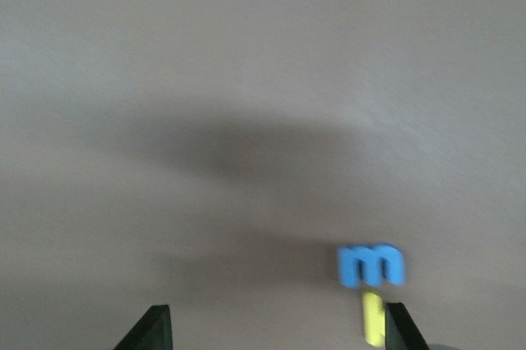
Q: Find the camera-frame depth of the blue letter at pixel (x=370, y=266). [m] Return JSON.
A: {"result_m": 0.213}
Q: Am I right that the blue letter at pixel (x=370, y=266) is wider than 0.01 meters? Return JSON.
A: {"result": true}
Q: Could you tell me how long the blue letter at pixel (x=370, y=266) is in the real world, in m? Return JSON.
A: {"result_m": 0.039}
